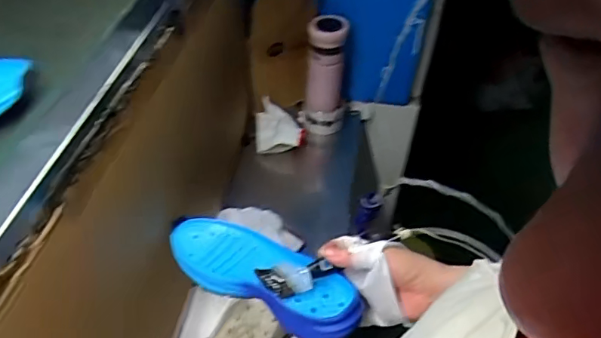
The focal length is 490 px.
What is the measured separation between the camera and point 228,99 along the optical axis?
95.9 cm

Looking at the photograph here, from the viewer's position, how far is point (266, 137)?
0.995m

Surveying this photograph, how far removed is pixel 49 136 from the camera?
1.248ft

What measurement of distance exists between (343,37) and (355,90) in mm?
175

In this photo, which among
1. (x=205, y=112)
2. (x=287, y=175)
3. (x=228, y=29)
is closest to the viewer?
(x=228, y=29)

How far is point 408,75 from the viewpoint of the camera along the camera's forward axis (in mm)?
1082

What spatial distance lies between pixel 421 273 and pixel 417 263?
1.0 centimetres

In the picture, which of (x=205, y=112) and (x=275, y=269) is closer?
(x=275, y=269)

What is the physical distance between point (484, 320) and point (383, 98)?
872mm

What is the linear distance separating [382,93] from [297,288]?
67.0cm

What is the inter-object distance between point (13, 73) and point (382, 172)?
0.927 meters

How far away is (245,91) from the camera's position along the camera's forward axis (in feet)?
3.273

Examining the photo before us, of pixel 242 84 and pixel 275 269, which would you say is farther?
pixel 242 84

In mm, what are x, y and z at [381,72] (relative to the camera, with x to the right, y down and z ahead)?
(165, -205, 1067)

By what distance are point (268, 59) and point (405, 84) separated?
305 mm

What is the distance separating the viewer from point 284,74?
105.7 cm

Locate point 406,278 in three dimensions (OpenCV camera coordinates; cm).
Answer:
(9.8, 10.4, 49.1)

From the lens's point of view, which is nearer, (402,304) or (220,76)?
(402,304)

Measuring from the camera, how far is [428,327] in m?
0.320

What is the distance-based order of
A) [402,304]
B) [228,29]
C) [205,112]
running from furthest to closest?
[205,112]
[228,29]
[402,304]

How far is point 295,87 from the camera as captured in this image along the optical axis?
1.114m

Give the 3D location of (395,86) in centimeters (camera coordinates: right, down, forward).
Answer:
(19.5, -17.7, 108.4)

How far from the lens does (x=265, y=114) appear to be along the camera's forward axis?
1060 millimetres
